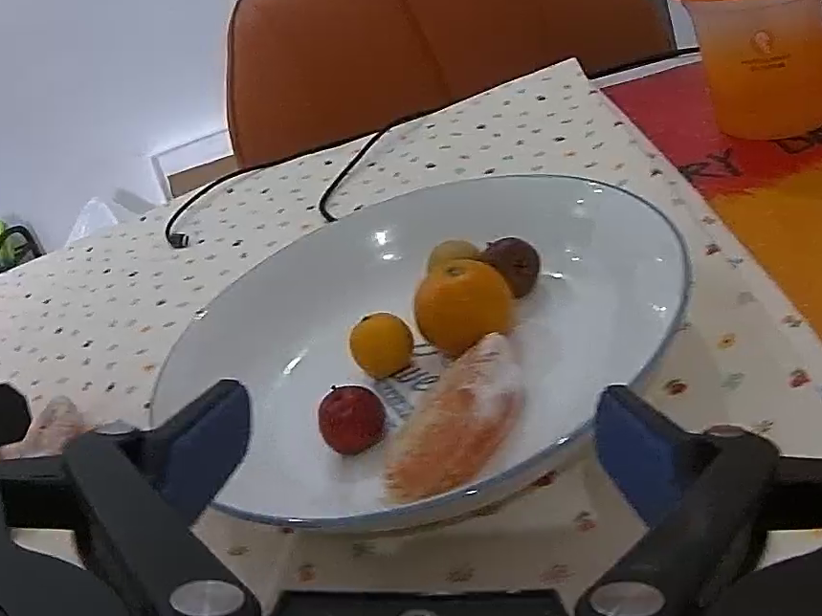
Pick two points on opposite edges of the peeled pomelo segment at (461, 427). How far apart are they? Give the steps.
Real span ≈ 2.9 cm
Edges: (423, 401), (495, 451)
Span in pixels = √((495 - 423)² + (451 - 401)²) = 88 px
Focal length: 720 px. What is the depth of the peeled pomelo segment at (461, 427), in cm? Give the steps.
Depth = focal length × real span / span in pixels = 720 × 2.9 / 88 = 23.7 cm
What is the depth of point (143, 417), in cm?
31.3
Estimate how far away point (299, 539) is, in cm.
22.2
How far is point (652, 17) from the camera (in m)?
0.727
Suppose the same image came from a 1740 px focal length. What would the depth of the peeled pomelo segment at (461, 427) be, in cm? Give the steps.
Depth = focal length × real span / span in pixels = 1740 × 2.9 / 88 = 57.3 cm
